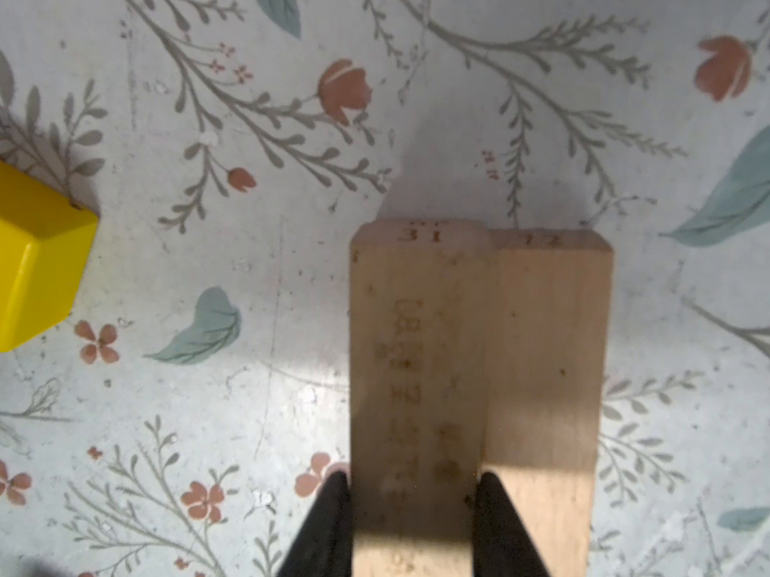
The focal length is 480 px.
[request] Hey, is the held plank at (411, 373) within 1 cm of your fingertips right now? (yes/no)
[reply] No.
